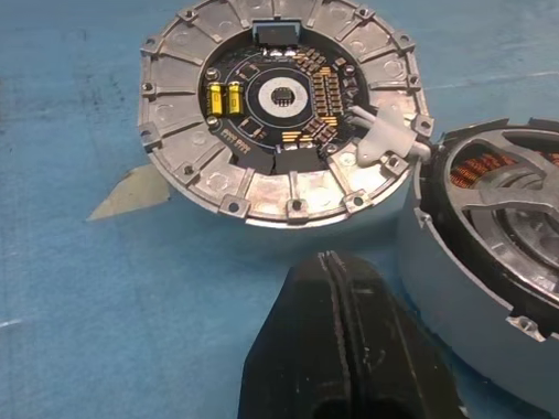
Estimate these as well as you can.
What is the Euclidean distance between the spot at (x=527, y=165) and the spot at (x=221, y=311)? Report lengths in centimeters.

10.2

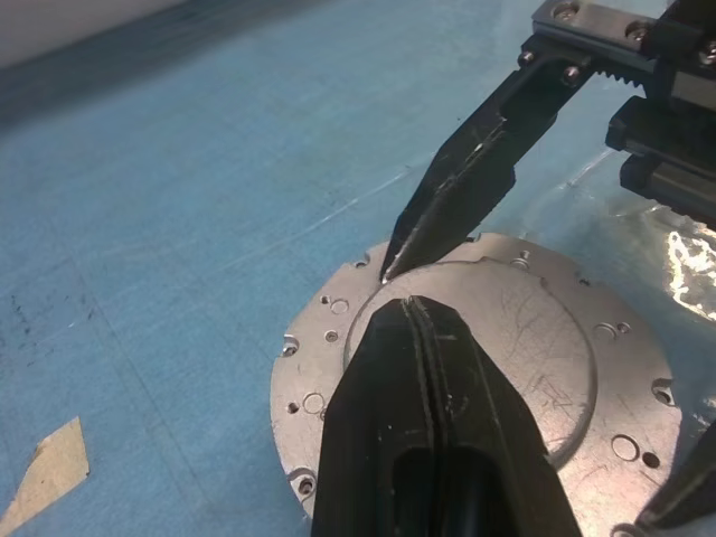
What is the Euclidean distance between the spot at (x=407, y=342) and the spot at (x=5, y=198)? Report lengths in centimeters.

29.6

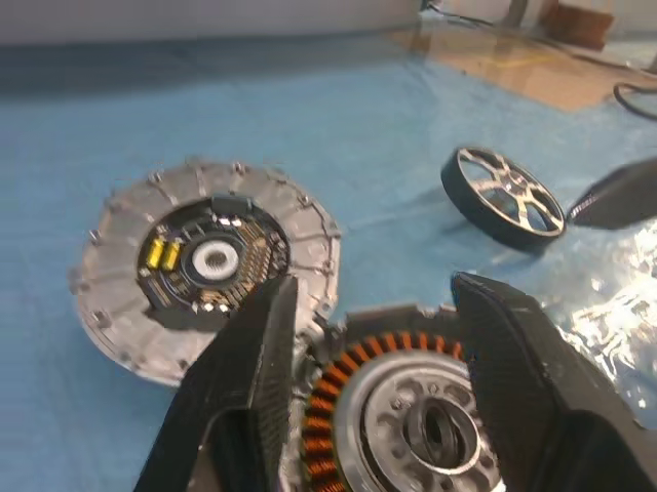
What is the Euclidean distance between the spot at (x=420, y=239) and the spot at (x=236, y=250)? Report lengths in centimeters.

12.7

